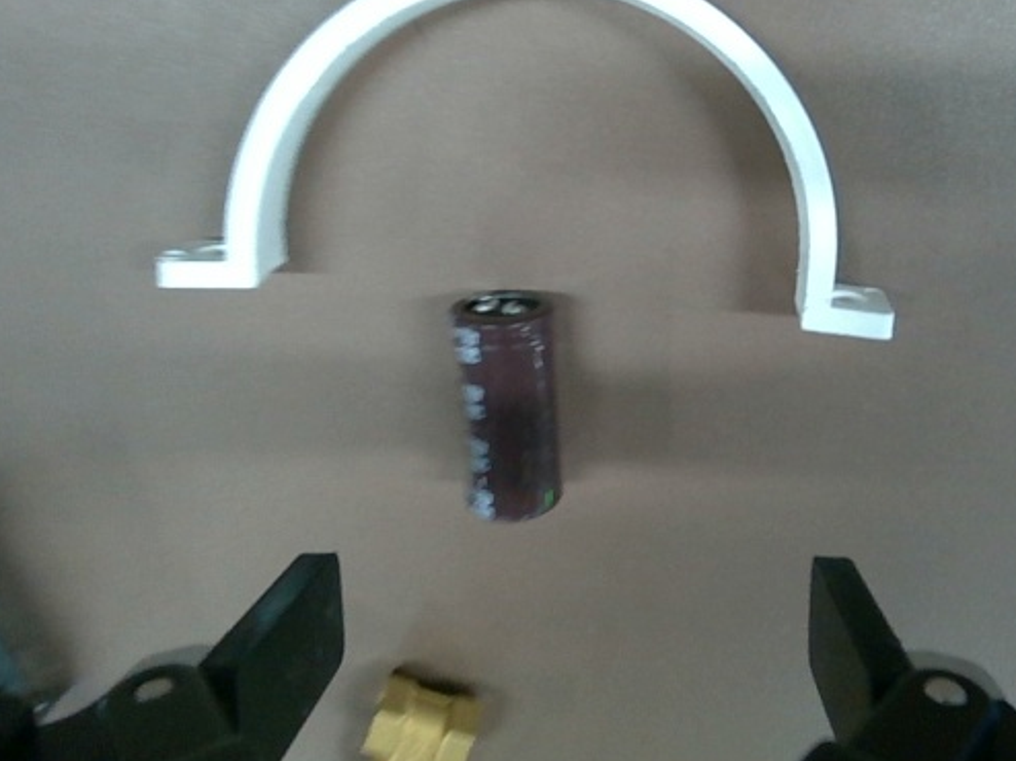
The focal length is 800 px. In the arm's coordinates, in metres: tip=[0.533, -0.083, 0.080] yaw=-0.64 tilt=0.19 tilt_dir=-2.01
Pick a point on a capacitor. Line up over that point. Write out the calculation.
Capacitor: pixel (506, 408)
Spot straight below the gripper: (581, 420)
Error right in the picture ≈ -0.019 m
Error up in the picture ≈ 0.017 m
Picture right, in the arm's axes = (cos(yaw), sin(yaw)) = (cos(-0.64), sin(-0.64)) = (0.802, -0.597)
Picture up, in the arm's axes = (-sin(yaw), cos(yaw)) = (0.597, 0.802)
Move = error right × picture right + error up × picture up = -0.019 × (0.802, -0.597) + 0.017 × (0.597, 0.802) = (-0.005, 0.025) m
New position = tip + move = (0.533, -0.083) + (-0.005, 0.025) = (0.528, -0.058) m
Distance to move = √((-0.005)² + 0.025²) = 0.025 m
Lined up already (within 0.02 m)? 0.025 ≥ 0.02, so no
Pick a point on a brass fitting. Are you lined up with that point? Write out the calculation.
Brass fitting: pixel (418, 727)
Spot straight below the gripper: (581, 420)
Error right in the picture ≈ -0.057 m
Error up in the picture ≈ -0.101 m
Picture right, in the arm's axes = (cos(yaw), sin(yaw)) = (cos(-0.64), sin(-0.64)) = (0.802, -0.597)
Picture up, in the arm's axes = (-sin(yaw), cos(yaw)) = (0.597, 0.802)
Move = error right × picture right + error up × picture up = -0.057 × (0.802, -0.597) + (-0.101) × (0.597, 0.802) = (-0.106, -0.047) m
New position = tip + move = (0.533, -0.083) + (-0.106, -0.047) = (0.427, -0.130) m
Distance to move = √((-0.106)² + (-0.047)²) = 0.116 m
Lined up (within 0.02 m)? 0.116 ≥ 0.02, so no
